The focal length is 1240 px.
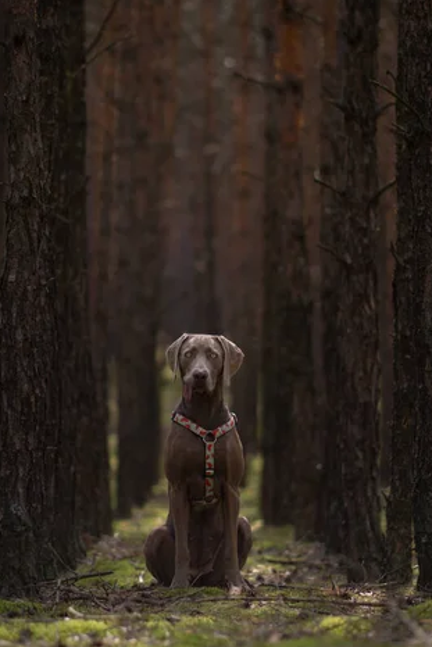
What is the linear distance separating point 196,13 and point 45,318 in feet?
105

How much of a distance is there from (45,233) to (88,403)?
4.95 m

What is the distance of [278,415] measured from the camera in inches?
733

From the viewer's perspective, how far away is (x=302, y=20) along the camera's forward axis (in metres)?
17.3

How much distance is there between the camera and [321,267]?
15.9 meters

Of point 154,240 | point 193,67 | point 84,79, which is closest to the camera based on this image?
point 84,79

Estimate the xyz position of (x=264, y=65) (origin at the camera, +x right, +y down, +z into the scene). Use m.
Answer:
(0.98, -5.18, 25.02)

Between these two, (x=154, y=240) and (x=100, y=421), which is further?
(x=154, y=240)

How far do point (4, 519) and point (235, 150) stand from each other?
23.0 m

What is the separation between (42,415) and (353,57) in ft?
15.6

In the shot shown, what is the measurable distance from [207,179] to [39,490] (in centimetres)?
2211

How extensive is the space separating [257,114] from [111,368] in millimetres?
10252

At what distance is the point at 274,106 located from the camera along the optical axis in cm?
2060

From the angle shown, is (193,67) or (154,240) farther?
(193,67)

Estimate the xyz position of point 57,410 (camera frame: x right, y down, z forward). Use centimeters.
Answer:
(-143, 78, 1116)

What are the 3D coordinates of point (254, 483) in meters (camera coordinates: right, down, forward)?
(0.93, 3.86, 29.74)

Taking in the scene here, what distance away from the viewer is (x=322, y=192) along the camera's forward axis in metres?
16.0

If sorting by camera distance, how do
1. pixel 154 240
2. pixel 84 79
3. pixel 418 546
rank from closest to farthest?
pixel 418 546
pixel 84 79
pixel 154 240

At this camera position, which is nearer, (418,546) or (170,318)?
(418,546)

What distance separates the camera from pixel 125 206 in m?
23.3

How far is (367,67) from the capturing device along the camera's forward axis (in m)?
11.9

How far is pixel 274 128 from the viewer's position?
20.3m

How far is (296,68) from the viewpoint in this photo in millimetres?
17239
